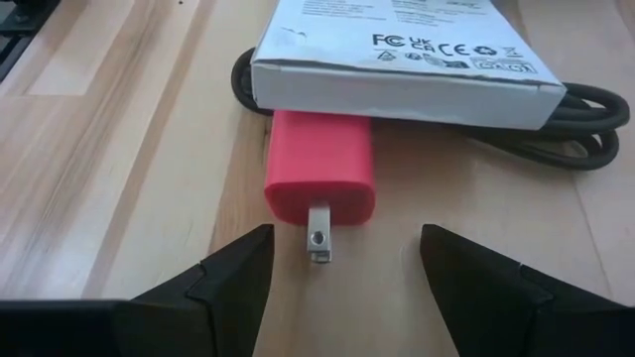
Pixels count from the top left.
Question: Need depth of the red plug charger near [319, 170] from the camera.
A) 3.6 cm
B) 9.0 cm
C) 5.7 cm
Answer: B

Question: how far is the red plug charger near [319, 170] off the gripper centerline, left or right? Report lengths in cm.
Answer: 1.0 cm to the left

